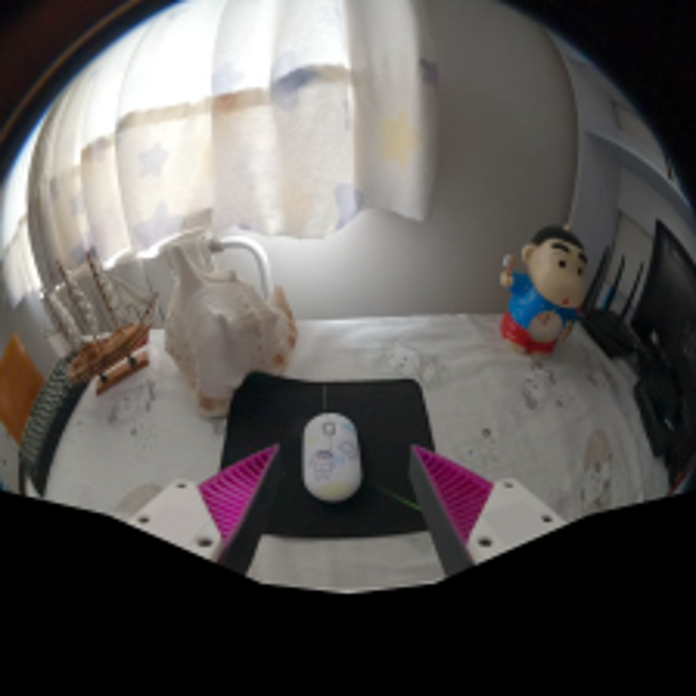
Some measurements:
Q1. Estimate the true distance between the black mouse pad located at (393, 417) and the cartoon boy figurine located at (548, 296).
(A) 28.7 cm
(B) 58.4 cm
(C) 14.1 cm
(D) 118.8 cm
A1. (A) 28.7 cm

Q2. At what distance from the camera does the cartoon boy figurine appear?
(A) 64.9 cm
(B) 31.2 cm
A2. (B) 31.2 cm

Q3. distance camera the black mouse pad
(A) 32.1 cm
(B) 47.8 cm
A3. (A) 32.1 cm

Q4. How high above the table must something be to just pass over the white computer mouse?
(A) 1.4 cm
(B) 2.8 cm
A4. (B) 2.8 cm

